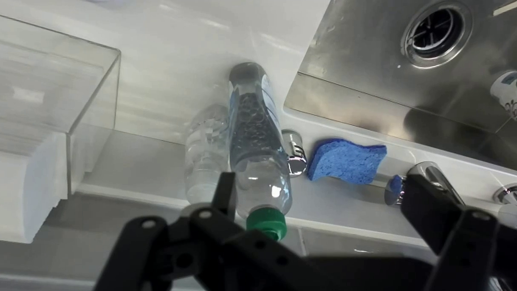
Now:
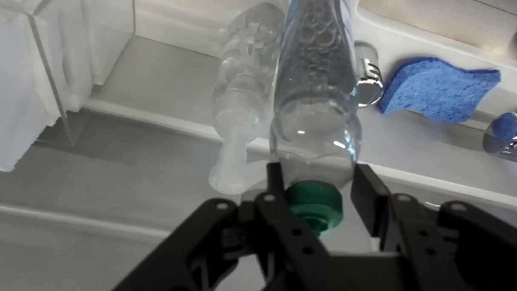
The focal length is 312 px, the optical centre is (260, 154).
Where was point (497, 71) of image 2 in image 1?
[384, 146]
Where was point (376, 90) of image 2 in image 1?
[302, 165]
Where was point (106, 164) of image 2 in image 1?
[95, 235]
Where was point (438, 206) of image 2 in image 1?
[359, 249]
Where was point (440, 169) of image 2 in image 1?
[357, 220]
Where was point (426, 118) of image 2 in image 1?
[343, 181]
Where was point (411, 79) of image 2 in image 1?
[326, 155]
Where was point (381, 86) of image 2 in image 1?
[305, 161]
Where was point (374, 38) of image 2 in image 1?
[298, 127]
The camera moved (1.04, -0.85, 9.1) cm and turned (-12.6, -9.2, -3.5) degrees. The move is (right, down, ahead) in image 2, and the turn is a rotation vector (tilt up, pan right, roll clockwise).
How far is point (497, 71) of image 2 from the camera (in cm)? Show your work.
In image 1: (384, 146)
Lens distortion: small
Without the rotation = (384, 146) rotated by (12.6, 9.2, 3.5) degrees = (454, 82)
Shift in x = 454 - 497 = -43 px
Pixels from centre = 454 - 260 = 194 px
Depth = (focal length × move right - pixels from centre × move ahead) / shift = (312 × 1.04 - 194 × 9.1) / (-43) = (324.48 - 1765.4) / (-43) = -1440.92 / (-43) = 33.5 cm
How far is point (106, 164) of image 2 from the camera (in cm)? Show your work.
In image 1: (95, 235)
Lens distortion: small
Without the rotation = (95, 235) rotated by (12.6, 9.2, 3.5) degrees = (156, 154)
Shift in x = 156 - 106 = 50 px
Pixels from centre = 156 - 260 = -104 px
Depth = (focal length × move right - pixels from centre × move ahead) / shift = (312 × 1.04 - (-104) × 9.1) / 50 = (324.48 - (-946.4)) / 50 = 1270.88 / 50 = 25.4 cm
